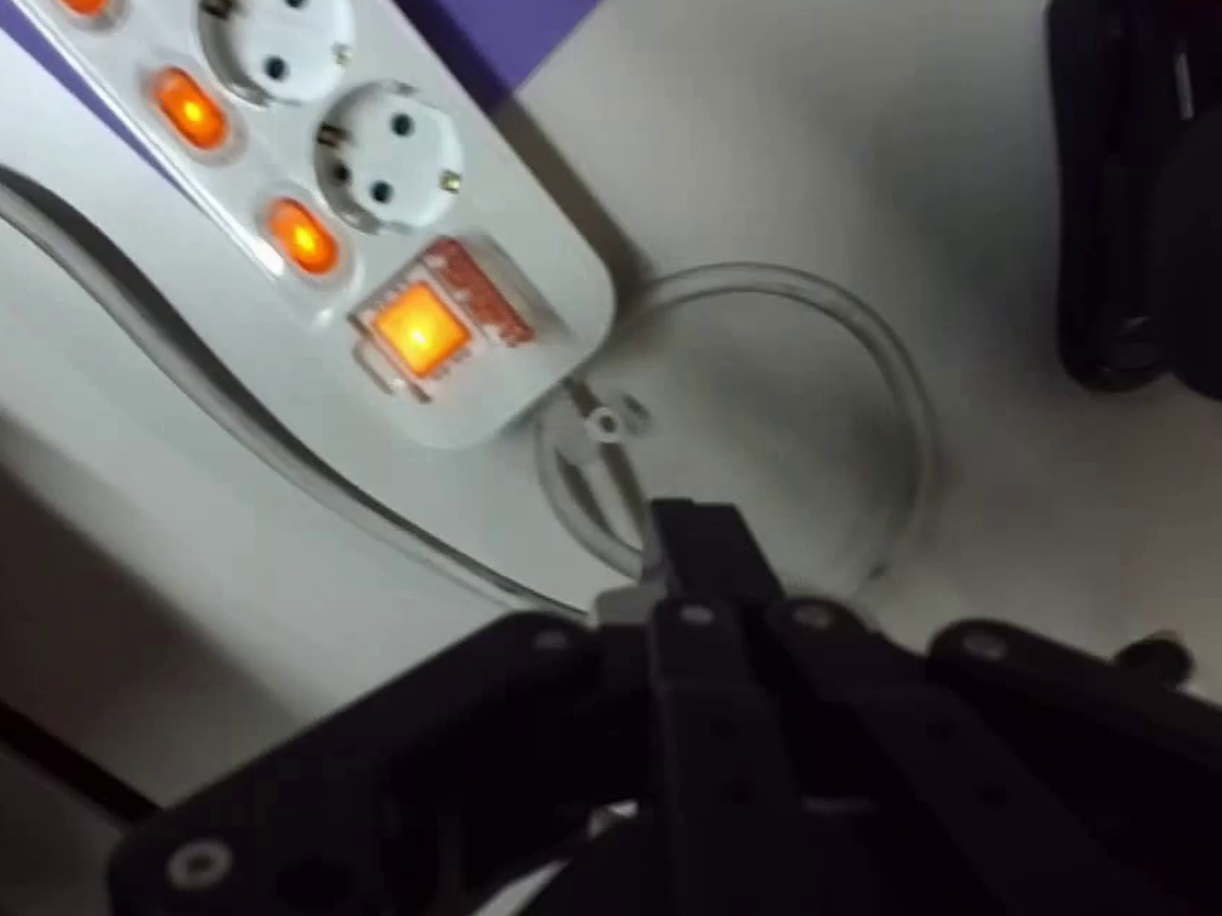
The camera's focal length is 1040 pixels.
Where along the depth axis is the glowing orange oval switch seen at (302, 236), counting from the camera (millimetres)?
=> 280
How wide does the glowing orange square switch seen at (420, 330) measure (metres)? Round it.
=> 0.02
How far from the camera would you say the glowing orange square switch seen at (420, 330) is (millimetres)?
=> 288
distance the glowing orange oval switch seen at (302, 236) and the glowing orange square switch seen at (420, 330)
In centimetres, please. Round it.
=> 4
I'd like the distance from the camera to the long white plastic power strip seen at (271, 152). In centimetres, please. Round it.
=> 27
